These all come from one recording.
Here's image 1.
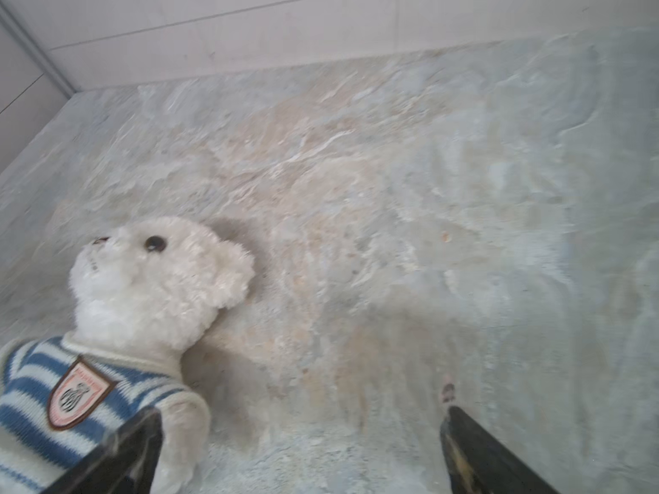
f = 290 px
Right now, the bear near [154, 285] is 168 mm from the gripper tips.
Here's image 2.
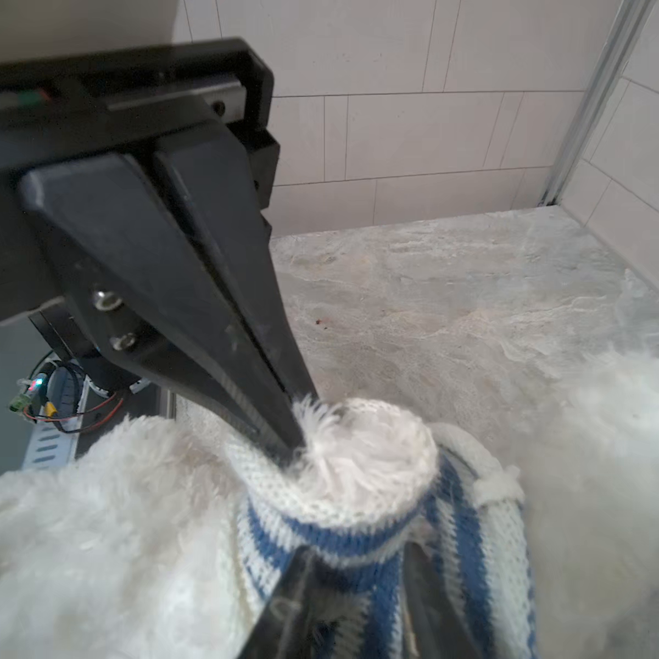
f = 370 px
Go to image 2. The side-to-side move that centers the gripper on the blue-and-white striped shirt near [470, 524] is 33 mm right.
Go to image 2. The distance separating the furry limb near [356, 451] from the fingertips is 30 mm.
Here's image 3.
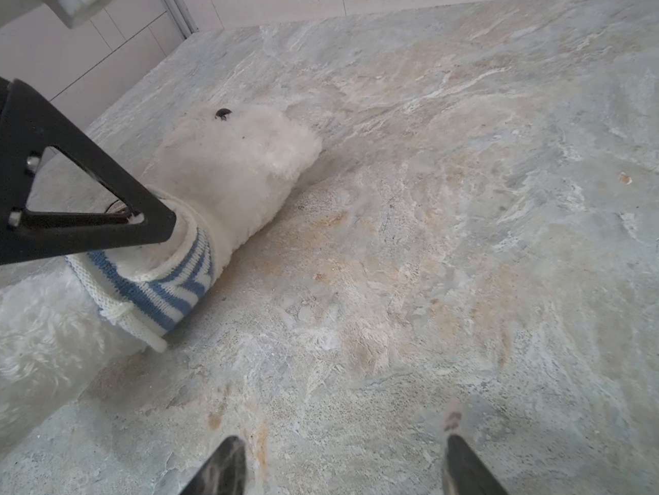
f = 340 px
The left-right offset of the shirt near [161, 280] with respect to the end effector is 113 mm left.
